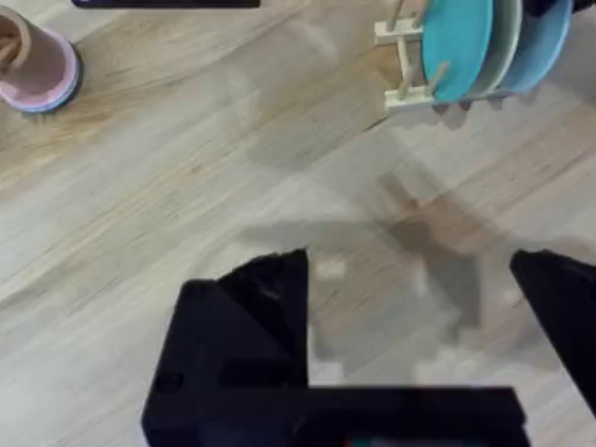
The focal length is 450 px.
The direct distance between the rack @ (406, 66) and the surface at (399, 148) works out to 77 mm.
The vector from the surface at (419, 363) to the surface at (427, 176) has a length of 172 mm.
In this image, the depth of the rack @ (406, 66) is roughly 427 mm.
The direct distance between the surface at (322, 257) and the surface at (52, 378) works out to 268 mm.
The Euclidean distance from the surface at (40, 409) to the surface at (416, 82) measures 460 mm.
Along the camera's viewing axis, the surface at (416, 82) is 434 mm out.
